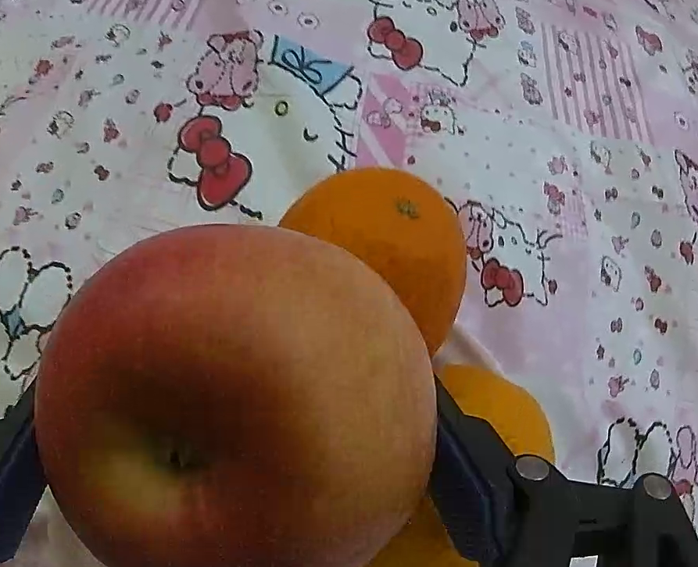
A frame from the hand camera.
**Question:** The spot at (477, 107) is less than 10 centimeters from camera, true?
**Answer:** Nope.

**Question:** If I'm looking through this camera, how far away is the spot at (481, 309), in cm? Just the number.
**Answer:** 22.8

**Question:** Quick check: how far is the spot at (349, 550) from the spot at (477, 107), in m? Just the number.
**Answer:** 0.268

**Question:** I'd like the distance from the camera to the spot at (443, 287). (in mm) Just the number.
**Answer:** 142

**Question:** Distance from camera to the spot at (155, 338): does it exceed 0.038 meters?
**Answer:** Yep.

